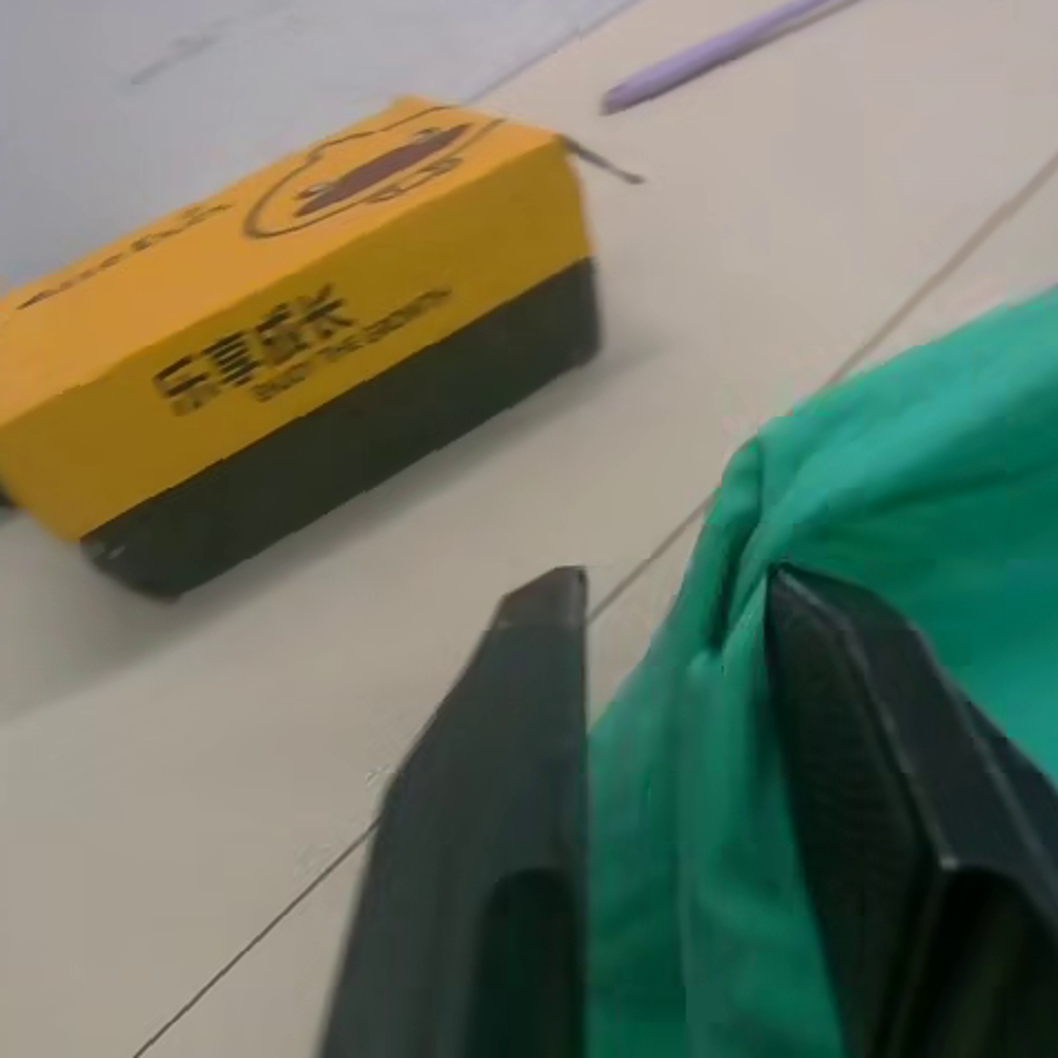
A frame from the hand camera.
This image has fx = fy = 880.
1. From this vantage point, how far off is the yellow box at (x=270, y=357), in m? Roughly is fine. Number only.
0.27
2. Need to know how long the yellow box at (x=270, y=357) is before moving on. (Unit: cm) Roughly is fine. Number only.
20
